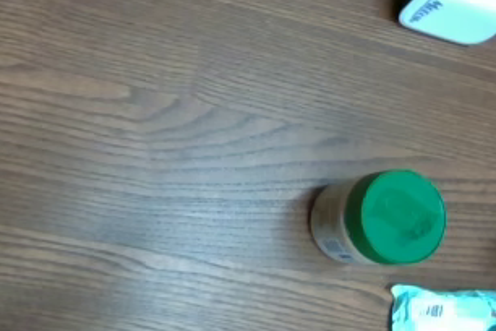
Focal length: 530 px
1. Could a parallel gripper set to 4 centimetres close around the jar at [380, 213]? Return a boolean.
false
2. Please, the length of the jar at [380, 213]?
approximately 9.8 centimetres
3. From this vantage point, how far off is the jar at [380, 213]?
approximately 35.3 centimetres
